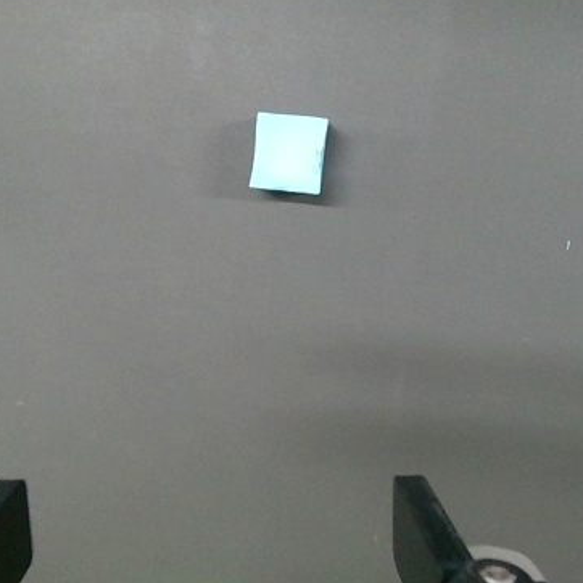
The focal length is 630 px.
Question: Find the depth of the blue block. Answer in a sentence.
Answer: The blue block sits about 0.505 metres away.

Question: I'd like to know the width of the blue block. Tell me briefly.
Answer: Maybe 0.055 metres.

